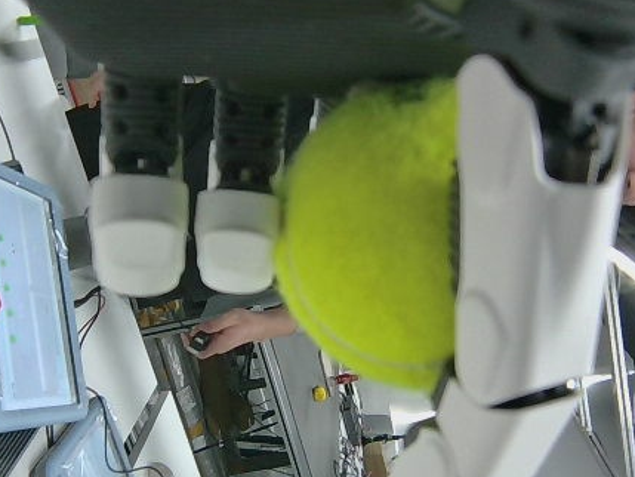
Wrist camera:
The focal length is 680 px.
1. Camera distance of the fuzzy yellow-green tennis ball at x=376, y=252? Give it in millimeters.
147 mm.
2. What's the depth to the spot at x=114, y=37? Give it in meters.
0.101 m.
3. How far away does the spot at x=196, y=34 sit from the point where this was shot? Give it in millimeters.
100 mm.
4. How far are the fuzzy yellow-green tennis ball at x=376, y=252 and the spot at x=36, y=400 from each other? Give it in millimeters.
679 mm.
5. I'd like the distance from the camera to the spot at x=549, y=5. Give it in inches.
2.7 in.
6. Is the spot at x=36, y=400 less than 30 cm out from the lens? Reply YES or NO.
NO.
